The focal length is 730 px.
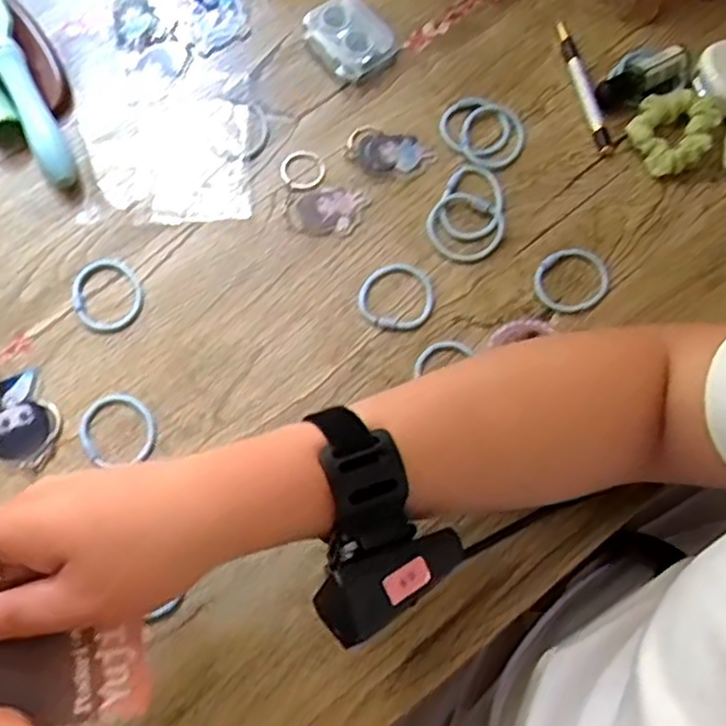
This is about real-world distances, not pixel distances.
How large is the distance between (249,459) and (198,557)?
0.047 meters

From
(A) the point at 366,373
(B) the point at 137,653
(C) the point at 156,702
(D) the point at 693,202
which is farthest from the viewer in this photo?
(D) the point at 693,202

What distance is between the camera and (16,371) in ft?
1.511

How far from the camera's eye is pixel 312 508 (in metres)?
0.318

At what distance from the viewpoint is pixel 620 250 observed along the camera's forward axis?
1.642 ft

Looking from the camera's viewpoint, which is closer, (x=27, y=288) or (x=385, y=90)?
(x=27, y=288)

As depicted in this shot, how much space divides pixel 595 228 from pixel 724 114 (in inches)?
5.17

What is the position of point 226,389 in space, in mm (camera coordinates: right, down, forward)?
(-87, 17, 461)

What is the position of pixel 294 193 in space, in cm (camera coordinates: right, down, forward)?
(-4.8, -11.8, 50.8)

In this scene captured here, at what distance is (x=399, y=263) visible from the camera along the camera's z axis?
493 millimetres

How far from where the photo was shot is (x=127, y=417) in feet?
1.477

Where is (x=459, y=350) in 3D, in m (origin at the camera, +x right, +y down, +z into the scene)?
(0.062, -0.008, 0.471)

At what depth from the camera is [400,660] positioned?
1.353 feet

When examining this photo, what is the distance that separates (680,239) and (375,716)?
37.0 cm

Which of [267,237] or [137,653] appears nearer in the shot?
[137,653]

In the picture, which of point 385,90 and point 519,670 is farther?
point 385,90

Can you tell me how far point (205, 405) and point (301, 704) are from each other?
0.606ft

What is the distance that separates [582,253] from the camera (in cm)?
49.4

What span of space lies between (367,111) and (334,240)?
0.108 m

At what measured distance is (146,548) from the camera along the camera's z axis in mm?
298

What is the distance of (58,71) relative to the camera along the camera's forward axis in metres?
0.530

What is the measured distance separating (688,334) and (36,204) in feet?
1.379

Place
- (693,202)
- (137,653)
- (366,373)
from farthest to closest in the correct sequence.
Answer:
(693,202)
(366,373)
(137,653)
